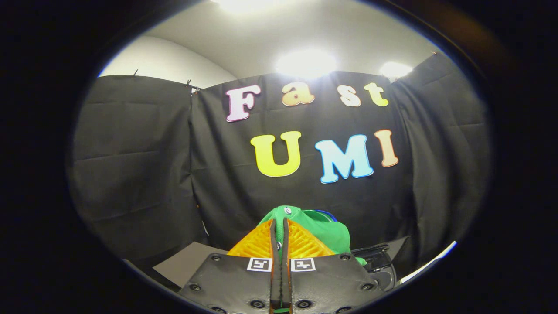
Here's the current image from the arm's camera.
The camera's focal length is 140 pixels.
Say the depth of pixel x=286, y=108. I need it in centimeters.
Answer:
88.3 cm
What depth does the camera see pixel x=222, y=102 at? I need it in centimeters.
Answer:
87.3 cm
Distance of pixel x=238, y=155 from the lens? I need it in centimeters.
Answer:
85.9 cm
In this picture, how far from the camera is pixel x=216, y=226? I need it in centimeters.
Answer:
82.7 cm
Compute the depth of pixel x=256, y=110 in camera coordinates. I need it in centimeters.
Answer:
88.5 cm
